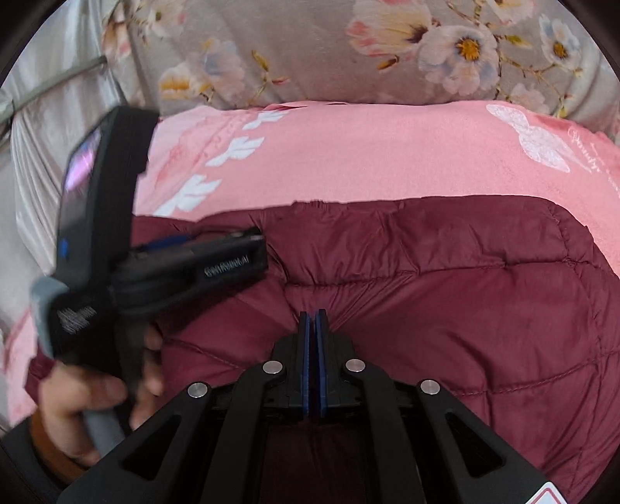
From the viewpoint of this photo, the maroon jacket at column 446, row 295 is 0.106m away.
The camera is separated from the spot at column 470, row 301 by 0.100m.
Of the spot at column 223, row 391 and the pink blanket at column 368, row 155, the one sitting further away is the pink blanket at column 368, row 155.
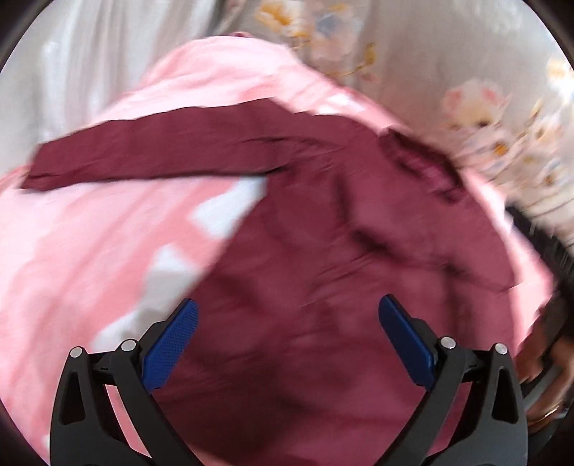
From the viewpoint of this photo, the maroon long-sleeved shirt at column 323, row 229 is 0.215m away.
The camera is separated from the spot at column 470, row 278 by 0.241m.
Of the collar at column 423, row 165 and the spot at column 143, row 356, the one sitting further away is the collar at column 423, row 165.
